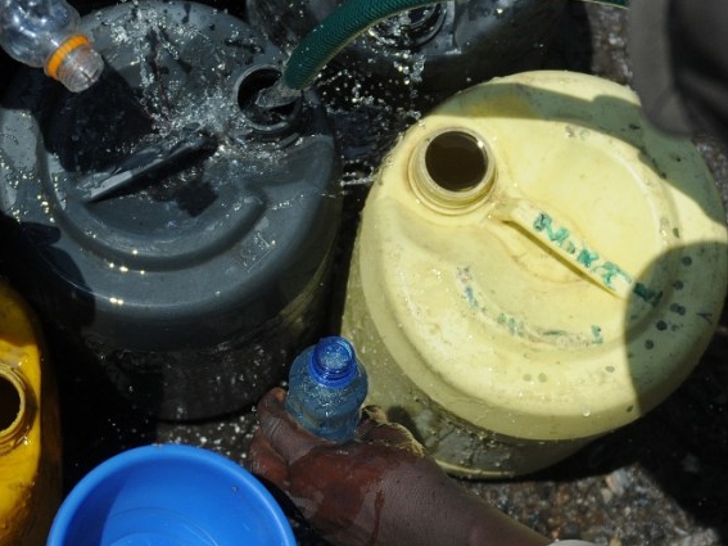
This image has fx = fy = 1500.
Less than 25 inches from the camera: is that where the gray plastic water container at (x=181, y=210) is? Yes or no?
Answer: No
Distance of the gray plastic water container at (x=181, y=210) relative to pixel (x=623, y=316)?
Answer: Approx. 14.1 inches
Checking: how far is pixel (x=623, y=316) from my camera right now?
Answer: Approx. 46.4 inches
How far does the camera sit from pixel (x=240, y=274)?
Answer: Approx. 45.6 inches
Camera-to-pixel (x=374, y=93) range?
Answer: Approx. 52.3 inches
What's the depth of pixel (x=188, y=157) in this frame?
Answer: Approx. 46.6 inches
